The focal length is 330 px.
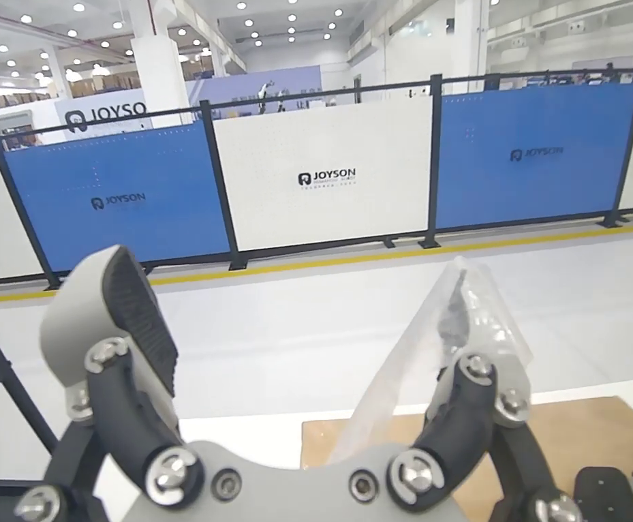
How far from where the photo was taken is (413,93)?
2143 millimetres

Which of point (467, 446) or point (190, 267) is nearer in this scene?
point (467, 446)

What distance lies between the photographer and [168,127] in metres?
2.052

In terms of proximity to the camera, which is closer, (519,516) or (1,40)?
(519,516)

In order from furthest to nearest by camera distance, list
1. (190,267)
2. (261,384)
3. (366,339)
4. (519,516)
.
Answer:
1. (190,267)
2. (366,339)
3. (261,384)
4. (519,516)

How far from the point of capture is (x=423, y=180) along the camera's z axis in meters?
2.369

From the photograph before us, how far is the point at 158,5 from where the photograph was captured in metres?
3.670

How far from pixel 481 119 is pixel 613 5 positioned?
3806mm

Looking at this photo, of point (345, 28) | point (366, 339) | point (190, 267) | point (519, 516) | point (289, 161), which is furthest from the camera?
point (345, 28)

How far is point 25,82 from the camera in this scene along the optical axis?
410.4cm

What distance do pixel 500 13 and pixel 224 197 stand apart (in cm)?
472.8

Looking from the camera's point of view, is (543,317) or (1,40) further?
(1,40)

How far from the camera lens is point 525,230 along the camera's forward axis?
2656mm

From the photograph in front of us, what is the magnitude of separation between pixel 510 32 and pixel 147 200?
508.4cm

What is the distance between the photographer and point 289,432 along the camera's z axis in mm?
491

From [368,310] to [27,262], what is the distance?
2.576m

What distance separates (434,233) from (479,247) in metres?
0.336

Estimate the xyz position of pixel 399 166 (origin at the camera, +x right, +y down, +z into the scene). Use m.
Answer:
(0.582, -0.662, 2.307)

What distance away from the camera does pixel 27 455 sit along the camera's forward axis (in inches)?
44.69

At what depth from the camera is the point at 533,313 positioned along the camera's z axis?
1.744m

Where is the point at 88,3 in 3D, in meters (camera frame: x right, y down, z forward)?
(-2.891, -3.267, 3.688)

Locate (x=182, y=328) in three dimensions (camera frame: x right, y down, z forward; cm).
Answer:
(-77.5, 39.7, 184.6)

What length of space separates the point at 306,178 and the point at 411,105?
82.5 cm
